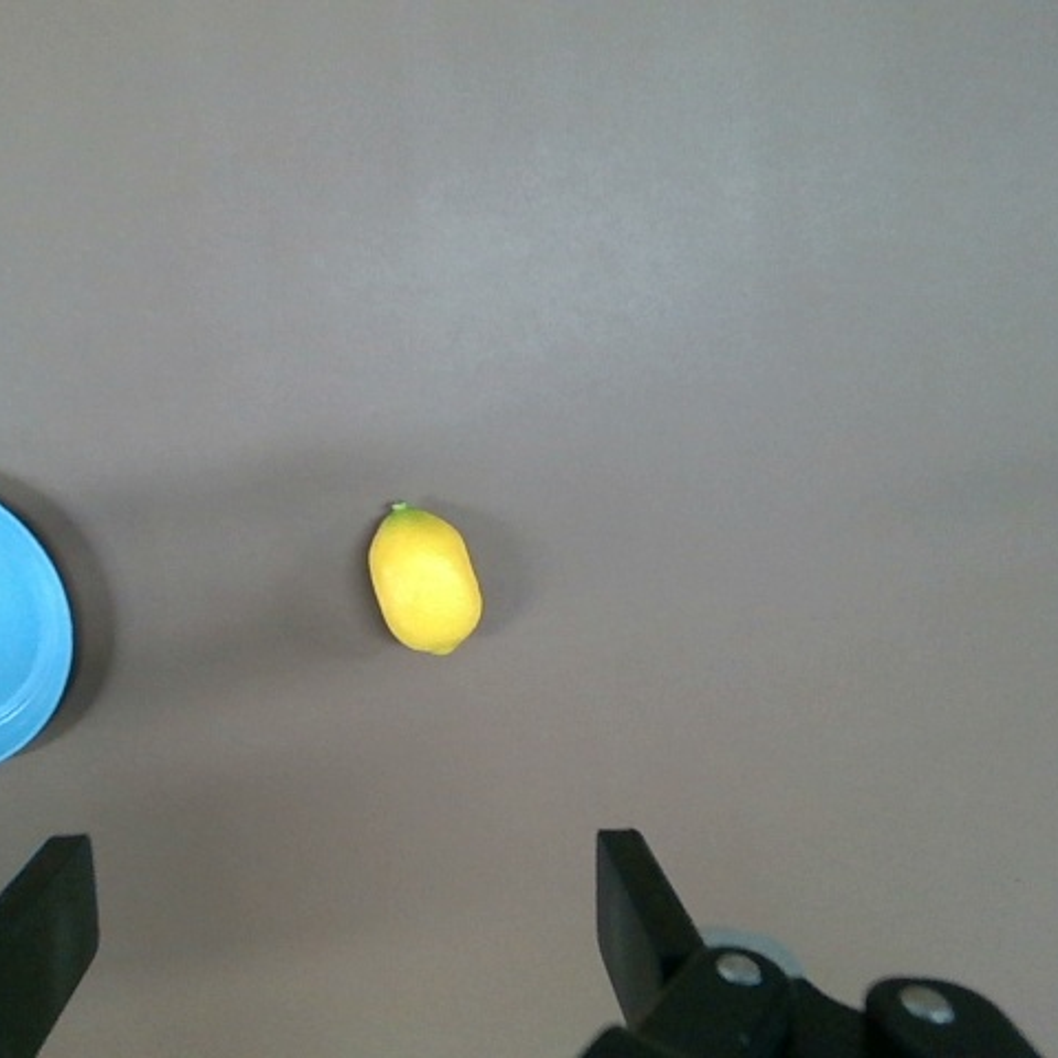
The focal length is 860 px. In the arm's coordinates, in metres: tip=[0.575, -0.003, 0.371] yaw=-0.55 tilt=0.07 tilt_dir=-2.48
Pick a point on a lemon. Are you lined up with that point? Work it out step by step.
Lemon: pixel (422, 567)
Going straight down, the gripper lands at: (394, 532)
Offset right in the picture: about 0.016 m
Offset up in the picture: about -0.017 m
Picture right, in the arm's axes = (cos(yaw), sin(yaw)) = (cos(-0.55), sin(-0.55)) = (0.853, -0.523)
Picture up, in the arm's axes = (-sin(yaw), cos(yaw)) = (0.523, 0.853)
Move = offset right * picture right + offset up * picture up = 0.016 * (0.853, -0.523) + (-0.017) * (0.523, 0.853) = (0.005, -0.023) m
Target = tip + move = (0.575, -0.003) + (0.005, -0.023) = (0.580, -0.026) m
Length of the move = sqrt(0.005^2 + (-0.023)^2) = 0.024 m
Lined up (within 0.02 m)? 0.024 >= 0.02, so no
